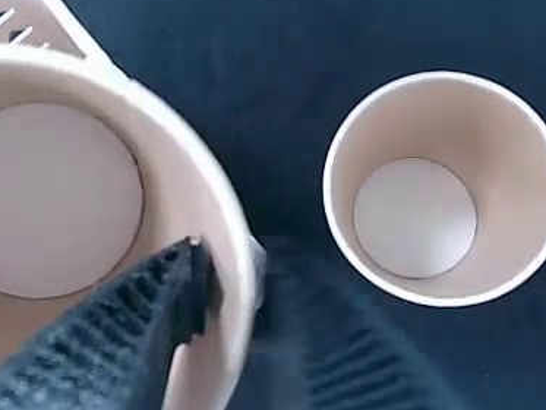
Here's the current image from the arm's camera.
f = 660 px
The estimated depth of pixel (268, 104) from the camera is 302 mm.
In camera coordinates, pixel (34, 384) has a depth of 93 mm.
The real-world distance between pixel (489, 265) and pixel (34, 384) is approximately 181 mm.
The scene depth at pixel (432, 132) is 264 mm.
The segment joining pixel (432, 132) and pixel (331, 112) has a length of 51 mm.
Looking through the camera, pixel (489, 265) is about 238 mm away.
Seen from the camera, pixel (104, 366) lies at a depth of 97 mm.
The depth of pixel (331, 112) is 298 mm.
